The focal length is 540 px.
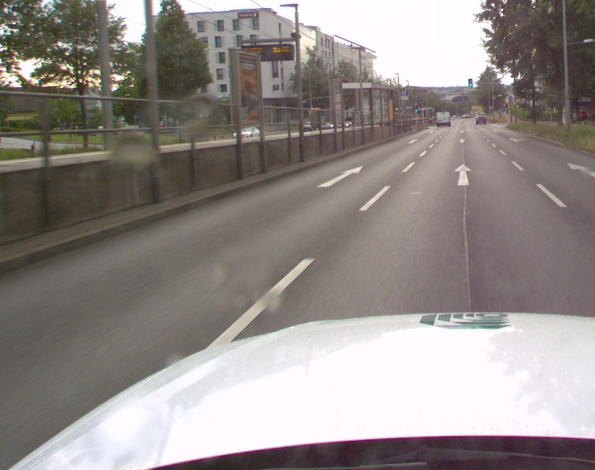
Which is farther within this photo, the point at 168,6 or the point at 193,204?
the point at 168,6

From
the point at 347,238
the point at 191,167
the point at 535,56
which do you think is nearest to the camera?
the point at 347,238

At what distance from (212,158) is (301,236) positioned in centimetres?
543

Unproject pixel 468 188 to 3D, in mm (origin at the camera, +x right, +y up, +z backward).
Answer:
(3454, 826, -10679)

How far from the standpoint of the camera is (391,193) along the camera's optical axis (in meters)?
10.7

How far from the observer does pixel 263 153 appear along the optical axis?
1484 centimetres

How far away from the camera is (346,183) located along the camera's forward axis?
41.9 feet

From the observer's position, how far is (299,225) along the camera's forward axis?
26.5 ft

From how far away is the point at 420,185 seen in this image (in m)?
11.7

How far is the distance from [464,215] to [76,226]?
5261mm

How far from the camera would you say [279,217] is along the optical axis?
29.0 feet

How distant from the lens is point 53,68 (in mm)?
40277

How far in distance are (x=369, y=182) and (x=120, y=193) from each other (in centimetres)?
532

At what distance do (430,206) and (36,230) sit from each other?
209 inches

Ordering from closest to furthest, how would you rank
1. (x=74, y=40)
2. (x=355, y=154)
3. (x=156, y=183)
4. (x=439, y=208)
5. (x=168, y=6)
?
1. (x=439, y=208)
2. (x=156, y=183)
3. (x=355, y=154)
4. (x=74, y=40)
5. (x=168, y=6)

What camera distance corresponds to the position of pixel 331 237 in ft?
23.2

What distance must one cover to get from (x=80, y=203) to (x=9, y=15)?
28529 millimetres

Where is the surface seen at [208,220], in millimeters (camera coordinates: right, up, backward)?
(-1234, 263, -9076)

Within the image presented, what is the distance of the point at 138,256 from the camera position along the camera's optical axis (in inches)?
278

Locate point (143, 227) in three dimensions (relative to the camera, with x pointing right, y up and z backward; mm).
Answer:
(-2024, 176, -8717)

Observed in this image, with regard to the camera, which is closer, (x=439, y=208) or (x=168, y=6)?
(x=439, y=208)

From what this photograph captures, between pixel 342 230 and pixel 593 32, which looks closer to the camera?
pixel 342 230

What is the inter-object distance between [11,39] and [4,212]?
31.8m
